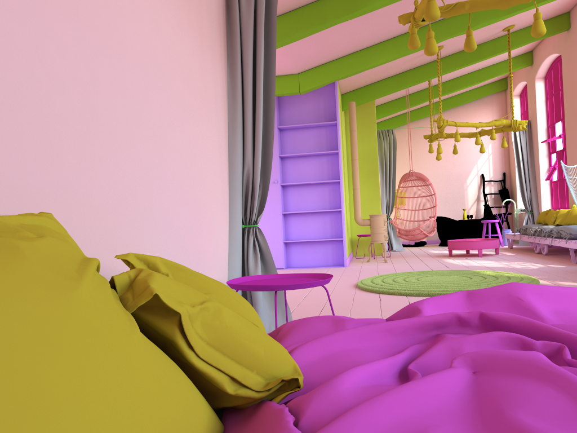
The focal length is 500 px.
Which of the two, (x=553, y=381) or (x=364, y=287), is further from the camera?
(x=364, y=287)

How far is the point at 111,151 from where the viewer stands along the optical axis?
1930 millimetres

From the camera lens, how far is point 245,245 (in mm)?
3551

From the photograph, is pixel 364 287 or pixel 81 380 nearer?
pixel 81 380

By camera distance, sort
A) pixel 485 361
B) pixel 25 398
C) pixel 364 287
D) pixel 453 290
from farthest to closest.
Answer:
1. pixel 364 287
2. pixel 453 290
3. pixel 485 361
4. pixel 25 398

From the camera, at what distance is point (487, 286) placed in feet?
15.8

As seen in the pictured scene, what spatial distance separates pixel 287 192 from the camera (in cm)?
840

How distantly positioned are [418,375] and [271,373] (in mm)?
358

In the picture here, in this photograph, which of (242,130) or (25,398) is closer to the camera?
(25,398)

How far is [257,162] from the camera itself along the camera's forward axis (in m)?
3.54

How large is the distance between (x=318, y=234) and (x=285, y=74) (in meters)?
2.63

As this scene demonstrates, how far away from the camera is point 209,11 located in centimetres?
326

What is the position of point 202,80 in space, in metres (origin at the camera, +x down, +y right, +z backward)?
(-0.86, -0.53, -3.04)

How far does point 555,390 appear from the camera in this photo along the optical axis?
0.99 m

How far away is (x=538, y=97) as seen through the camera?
414 inches

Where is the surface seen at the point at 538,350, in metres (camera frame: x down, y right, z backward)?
(0.34, 0.66, -1.32)

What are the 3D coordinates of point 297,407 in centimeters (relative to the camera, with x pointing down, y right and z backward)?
(38, 2, -104)

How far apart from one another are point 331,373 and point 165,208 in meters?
1.39

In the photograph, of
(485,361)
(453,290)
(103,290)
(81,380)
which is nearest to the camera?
(81,380)

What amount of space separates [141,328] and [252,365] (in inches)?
10.8

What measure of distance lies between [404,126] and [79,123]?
40.1 ft

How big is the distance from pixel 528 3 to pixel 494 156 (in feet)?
21.2

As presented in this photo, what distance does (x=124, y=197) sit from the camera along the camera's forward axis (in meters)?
2.01
